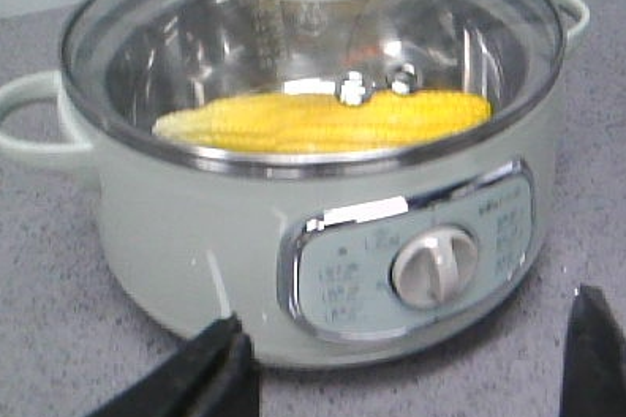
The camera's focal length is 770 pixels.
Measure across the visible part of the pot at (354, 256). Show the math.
Physical span ≈ 24.4 cm
Opposite edges: (63, 33), (544, 234)
Span in pixels = √((544 - 63)² + (234 - 33)²) = 521 px
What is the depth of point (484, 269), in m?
0.343
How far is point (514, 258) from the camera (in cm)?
35.8
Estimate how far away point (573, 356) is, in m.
0.121
